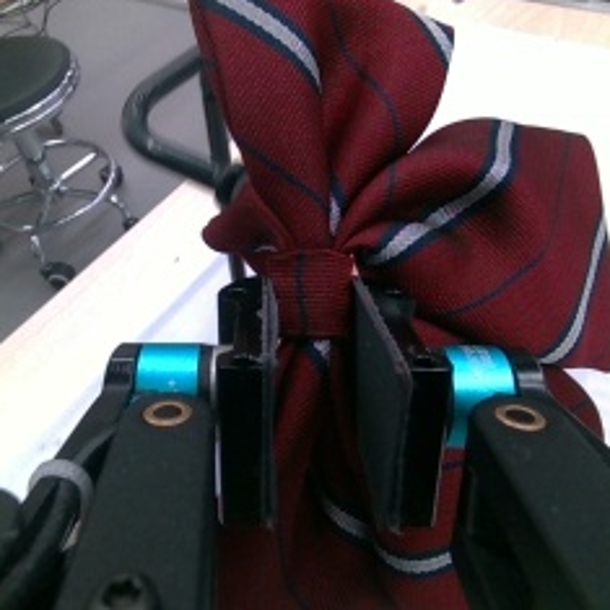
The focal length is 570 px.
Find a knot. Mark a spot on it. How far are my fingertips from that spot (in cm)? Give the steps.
Where the fingertips would meet: pixel (305, 335), depth ≈ 11.4 cm
Knot: pixel (307, 273), depth ≈ 9.4 cm
Ahead = object depth - fingertip depth = 9.4 - 11.4 = -2.0 cm
Right of the fingertips ≈ -0.1 cm
Down from the fingertips ≈ -1.2 cm
Total distance = √(ahead² + right² + down²) = √((-2.0)² + (-0.1)² + (-1.2)²) = 2.3 cm
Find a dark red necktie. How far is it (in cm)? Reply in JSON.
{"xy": [458, 214], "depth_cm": 9.8}
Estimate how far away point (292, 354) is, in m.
0.10
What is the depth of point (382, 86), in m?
0.09
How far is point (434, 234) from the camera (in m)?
0.10
